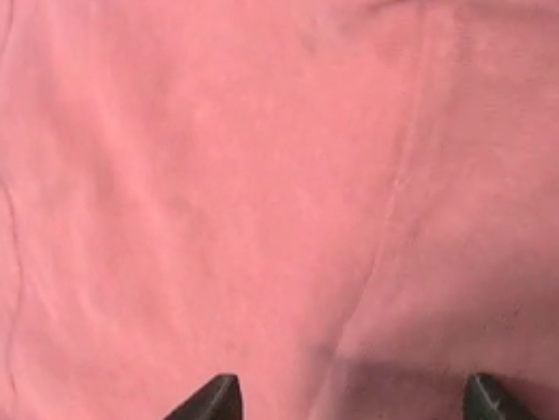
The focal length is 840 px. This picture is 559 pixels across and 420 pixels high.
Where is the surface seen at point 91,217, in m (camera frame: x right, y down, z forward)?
(-0.051, 0.002, 0.234)

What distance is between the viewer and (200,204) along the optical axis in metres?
0.200

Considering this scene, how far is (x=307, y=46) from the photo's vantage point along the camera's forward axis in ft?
0.570

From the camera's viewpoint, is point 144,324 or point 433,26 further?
point 144,324

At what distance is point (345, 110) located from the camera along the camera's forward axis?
0.165 m

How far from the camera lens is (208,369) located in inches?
7.78

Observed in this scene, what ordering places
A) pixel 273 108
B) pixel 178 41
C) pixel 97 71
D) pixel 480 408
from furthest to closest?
pixel 97 71
pixel 178 41
pixel 273 108
pixel 480 408

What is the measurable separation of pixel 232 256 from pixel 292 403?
0.036 metres

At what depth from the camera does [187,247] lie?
20.3cm

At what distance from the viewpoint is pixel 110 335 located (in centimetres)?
22.9

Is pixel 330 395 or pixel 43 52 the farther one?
pixel 43 52

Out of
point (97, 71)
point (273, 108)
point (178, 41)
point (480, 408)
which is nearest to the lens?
point (480, 408)

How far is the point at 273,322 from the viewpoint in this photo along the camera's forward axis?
18.0 centimetres

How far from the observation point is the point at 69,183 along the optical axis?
24.2 centimetres

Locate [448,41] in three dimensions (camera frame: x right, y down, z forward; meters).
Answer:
(0.029, -0.029, 0.146)

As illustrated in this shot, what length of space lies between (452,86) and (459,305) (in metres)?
0.038

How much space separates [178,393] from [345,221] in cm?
7.1

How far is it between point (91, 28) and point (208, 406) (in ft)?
0.462

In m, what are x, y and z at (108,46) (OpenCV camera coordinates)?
(-0.044, -0.042, 0.229)

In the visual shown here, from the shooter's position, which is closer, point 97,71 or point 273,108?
point 273,108

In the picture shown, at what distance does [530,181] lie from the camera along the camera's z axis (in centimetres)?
13.4

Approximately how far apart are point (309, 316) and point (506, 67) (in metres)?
0.064
